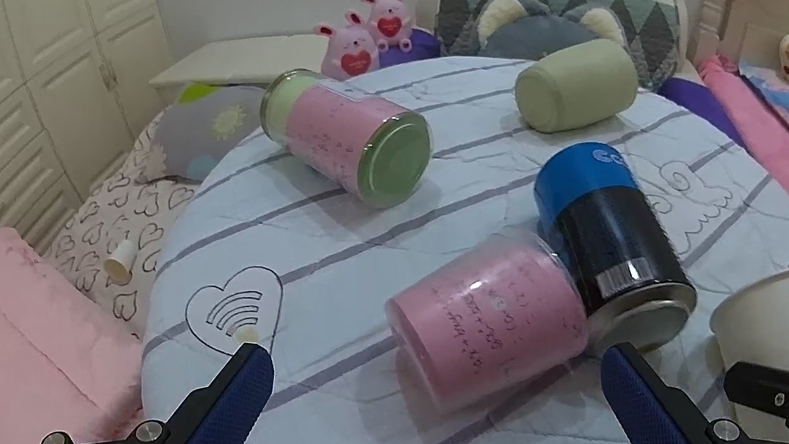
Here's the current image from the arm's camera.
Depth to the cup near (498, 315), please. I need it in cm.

About 14.3 centimetres.

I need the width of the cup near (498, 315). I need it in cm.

About 6.8 centimetres.

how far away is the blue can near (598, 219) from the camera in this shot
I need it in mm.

About 178 millimetres.

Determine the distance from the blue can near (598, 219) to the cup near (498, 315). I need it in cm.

About 7.4 centimetres.

